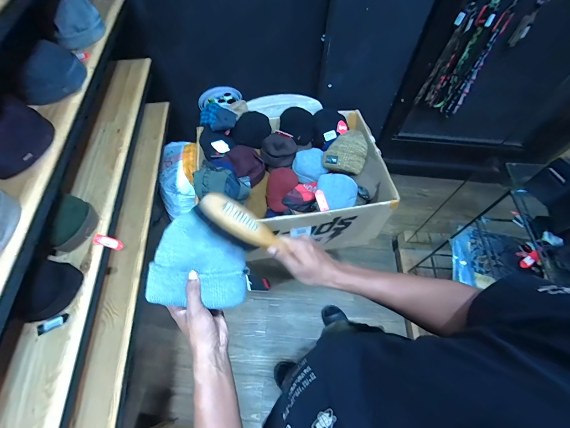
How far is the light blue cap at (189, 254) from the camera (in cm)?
45.0
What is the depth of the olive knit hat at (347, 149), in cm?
94.4
